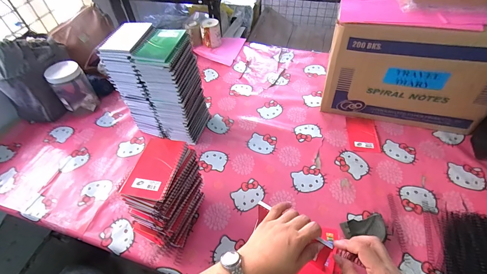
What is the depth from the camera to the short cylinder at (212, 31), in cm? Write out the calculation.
Opposite edges: (208, 18), (213, 48)
Real span across the view ≈ 13.0 cm
Span in pixels = √((213 − 208)² + (48 − 18)²) = 30 px
Focal length ≈ 260 px
Distance from the camera = focal length × real span ÷ span in pixels = 260 × 13.0 ÷ 30 = 112.7 cm
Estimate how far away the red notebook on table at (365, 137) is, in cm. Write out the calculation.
Opposite edges: (363, 118), (363, 151)
Real span across the view ≈ 9.7 cm
Span in pixels = 151 − 118 = 33 px
Distance from the camera = focal length × real span ÷ span in pixels = 260 × 9.7 ÷ 33 = 76.4 cm
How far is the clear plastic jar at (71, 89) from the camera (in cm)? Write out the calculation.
Opposite edges: (57, 62), (91, 111)
Real span across the view ≈ 19.5 cm
Span in pixels = √((91 − 57)² + (111 − 62)²) = 60 px
Distance from the camera = focal length × real span ÷ span in pixels = 260 × 19.5 ÷ 60 = 84.5 cm
